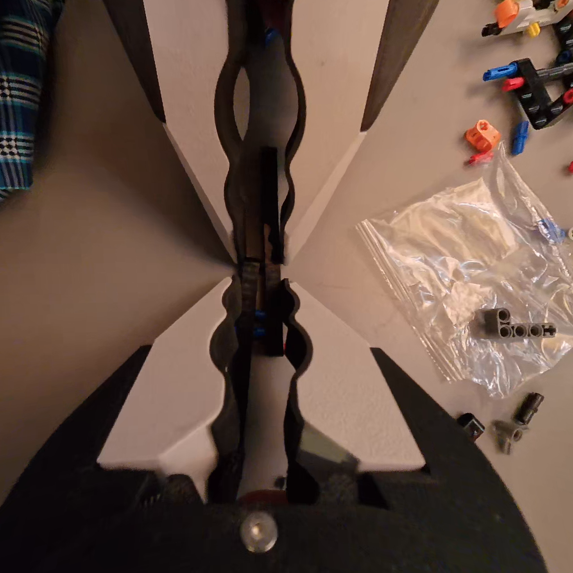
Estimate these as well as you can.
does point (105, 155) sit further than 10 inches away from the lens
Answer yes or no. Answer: No
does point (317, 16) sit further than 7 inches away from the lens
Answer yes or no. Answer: No
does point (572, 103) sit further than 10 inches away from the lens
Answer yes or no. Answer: No
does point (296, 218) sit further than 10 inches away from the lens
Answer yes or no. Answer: No
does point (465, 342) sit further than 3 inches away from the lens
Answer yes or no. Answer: Yes
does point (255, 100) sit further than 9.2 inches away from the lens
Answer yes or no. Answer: No
